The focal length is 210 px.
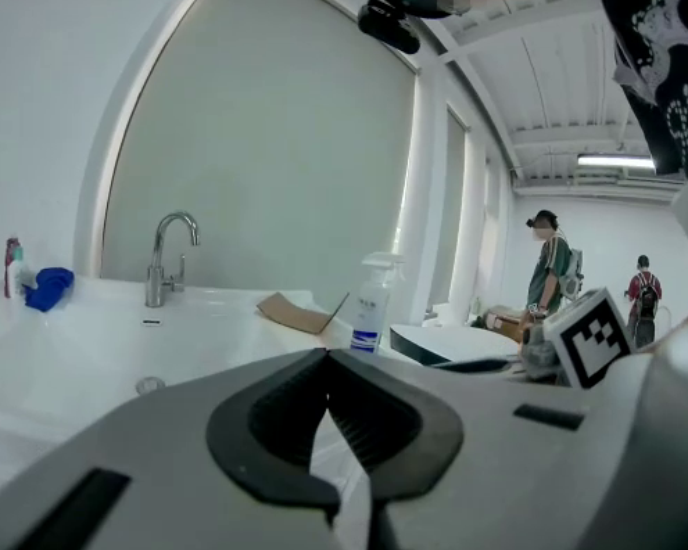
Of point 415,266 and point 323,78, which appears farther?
point 415,266

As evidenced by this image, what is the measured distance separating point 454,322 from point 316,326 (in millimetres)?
2041

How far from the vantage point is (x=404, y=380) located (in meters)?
0.069

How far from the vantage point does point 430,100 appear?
1228mm

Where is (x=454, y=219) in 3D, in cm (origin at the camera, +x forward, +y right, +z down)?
(196.5, 113.5, -54.5)

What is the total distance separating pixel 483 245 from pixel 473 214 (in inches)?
35.55

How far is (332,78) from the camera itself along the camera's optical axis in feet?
2.663

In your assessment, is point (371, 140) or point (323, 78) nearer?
point (323, 78)

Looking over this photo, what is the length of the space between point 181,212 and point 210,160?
0.367 metres

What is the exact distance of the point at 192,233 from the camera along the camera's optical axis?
1.279 feet

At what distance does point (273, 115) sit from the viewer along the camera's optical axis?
70.1 cm

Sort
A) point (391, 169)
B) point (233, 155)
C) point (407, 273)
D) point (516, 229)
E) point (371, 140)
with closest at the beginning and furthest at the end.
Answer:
point (233, 155) < point (371, 140) < point (391, 169) < point (407, 273) < point (516, 229)

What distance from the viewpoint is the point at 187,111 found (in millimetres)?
492

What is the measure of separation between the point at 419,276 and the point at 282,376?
138.8cm

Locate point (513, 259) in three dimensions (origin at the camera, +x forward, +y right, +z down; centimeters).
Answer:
(301.2, 286.0, -18.9)

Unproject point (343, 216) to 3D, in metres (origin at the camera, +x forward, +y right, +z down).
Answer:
(1.069, -0.002, -0.308)

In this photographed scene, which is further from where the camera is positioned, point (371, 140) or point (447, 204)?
point (447, 204)

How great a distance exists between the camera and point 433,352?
0.776m

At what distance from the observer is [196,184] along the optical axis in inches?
23.49

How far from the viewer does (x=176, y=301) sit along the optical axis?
47.6 cm

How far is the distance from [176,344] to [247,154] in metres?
0.708

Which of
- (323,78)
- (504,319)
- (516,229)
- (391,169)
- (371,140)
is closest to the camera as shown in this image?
(323,78)

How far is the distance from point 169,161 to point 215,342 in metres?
0.636
